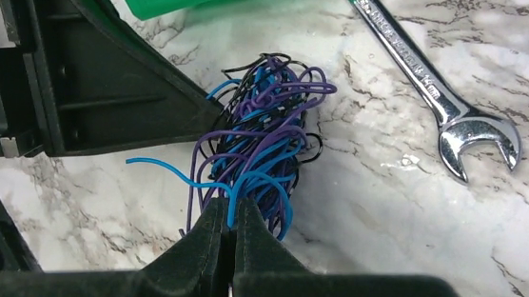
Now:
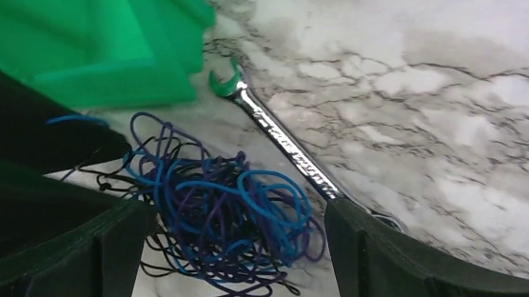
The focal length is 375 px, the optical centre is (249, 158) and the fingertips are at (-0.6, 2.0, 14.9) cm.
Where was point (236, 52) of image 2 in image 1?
out of view
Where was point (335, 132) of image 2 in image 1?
[464, 3]
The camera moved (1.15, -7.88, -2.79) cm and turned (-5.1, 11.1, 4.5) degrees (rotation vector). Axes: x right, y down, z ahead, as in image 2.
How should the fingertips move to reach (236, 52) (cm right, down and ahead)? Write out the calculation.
Same point in image 1: out of view, so can't triangulate
Depth by eye ≈ 23.1 cm
Right of the camera = (x - centre x) × depth / focal length = (236 - 249) × 23.1 / 375 = -0.8 cm
Down from the camera = (y - centre y) × depth / focal length = (52 - 158) × 23.1 / 375 = -6.5 cm
Offset = (right, down, depth) - fingertips = (-0.8, -6.5, 23.1) - (-0.6, 2.0, 14.9) = (-0.2, -8.5, 8.2) cm
Would closing now pinch that exact spot? no
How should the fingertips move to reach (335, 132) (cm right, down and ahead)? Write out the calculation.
Same point in image 1: (464, 3)
Lens distortion: small
Corrected for the turn = (464, 3) rotated by (5.1, -11.1, -4.5) degrees = (370, -36)
Disparity in y = -36 - 132 = -168 px
Pixels from centre = -36 - 158 = -194 px
Depth = (focal length × move down - pixels from centre × move ahead) / disparity = (375 × (-7.88) - (-194) × (-2.79)) / (-168) = (-2955 - 541.26) / (-168) = -3496.26 / (-168) = 20.8 cm
Right of the camera = (x - centre x) × depth / focal length = (335 - 249) × 20.8 / 375 = 4.8 cm
Down from the camera = (y - centre y) × depth / focal length = (132 - 158) × 20.8 / 375 = -1.4 cm
Offset = (right, down, depth) - fingertips = (4.8, -1.4, 20.8) - (-0.6, 2.0, 14.9) = (5.4, -3.4, 5.9) cm
Would closing now pinch that exact spot? no
